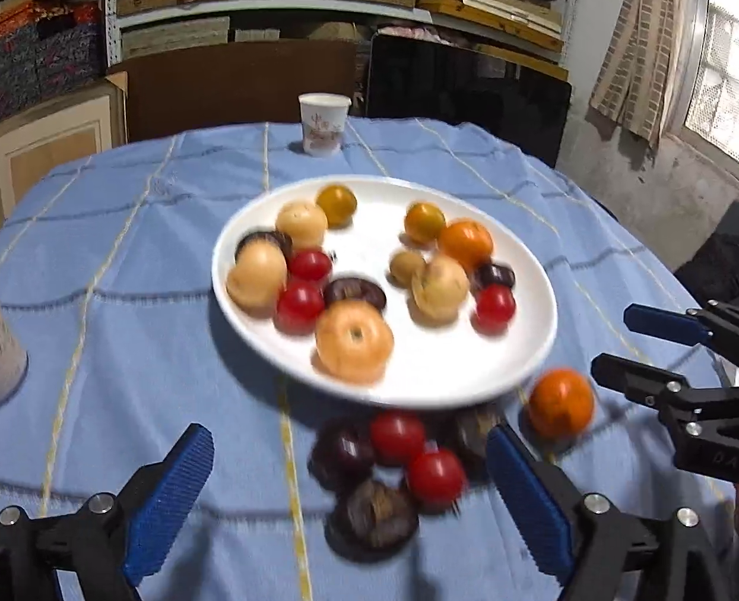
How far away does the glossy white plate at x=526, y=348 sit from the point where this was shot?
Answer:
22.8 centimeters
Along the viewing direction, how far away is the paper cup at x=323, y=124?
Answer:
45.7 centimeters
The spot at pixel x=47, y=315 — depth?
Answer:
21.4 centimeters
Identify the one closer to the camera: the orange at x=561, y=402 or the spot at pixel x=291, y=534.
Answer:
The spot at pixel x=291, y=534
Estimate the camera's range to the woven blue cloth at x=128, y=354.
Answer:
20.1 centimeters
